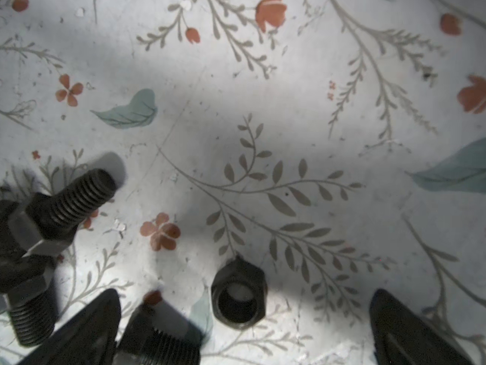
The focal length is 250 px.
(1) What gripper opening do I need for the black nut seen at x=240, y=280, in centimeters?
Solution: 2.1 centimeters
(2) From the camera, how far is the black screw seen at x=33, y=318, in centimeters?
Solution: 10.9 centimeters
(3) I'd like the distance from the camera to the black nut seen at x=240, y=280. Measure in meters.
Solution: 0.096 meters
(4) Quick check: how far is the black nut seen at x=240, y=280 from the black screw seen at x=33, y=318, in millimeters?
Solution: 94 millimeters
